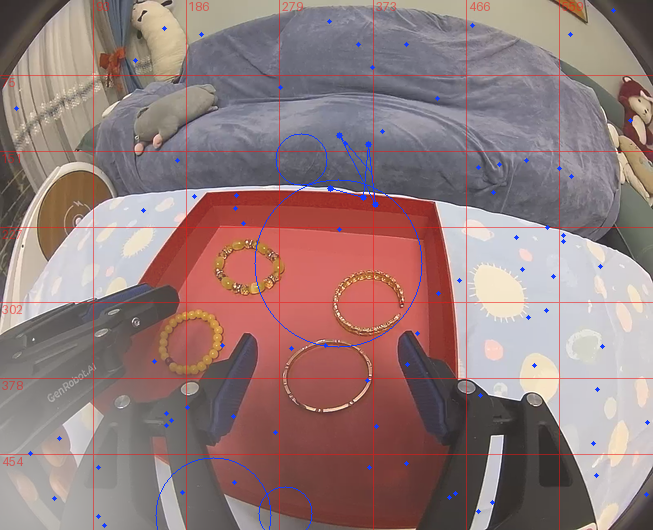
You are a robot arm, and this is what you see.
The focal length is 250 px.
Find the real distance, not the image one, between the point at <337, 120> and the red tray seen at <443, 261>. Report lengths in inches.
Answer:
25.4 inches
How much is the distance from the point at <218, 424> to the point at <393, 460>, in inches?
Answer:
4.7 inches
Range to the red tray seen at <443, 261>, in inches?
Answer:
6.7 inches
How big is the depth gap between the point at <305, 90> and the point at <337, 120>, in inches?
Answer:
8.9 inches
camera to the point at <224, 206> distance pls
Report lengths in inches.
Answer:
10.1 inches
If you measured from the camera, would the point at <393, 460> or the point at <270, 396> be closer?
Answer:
The point at <393, 460>
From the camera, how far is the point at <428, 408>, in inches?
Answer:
3.0 inches
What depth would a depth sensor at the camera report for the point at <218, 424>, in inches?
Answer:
2.5 inches
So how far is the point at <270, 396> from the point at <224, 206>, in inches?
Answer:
8.0 inches
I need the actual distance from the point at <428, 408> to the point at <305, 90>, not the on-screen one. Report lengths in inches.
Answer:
45.3 inches
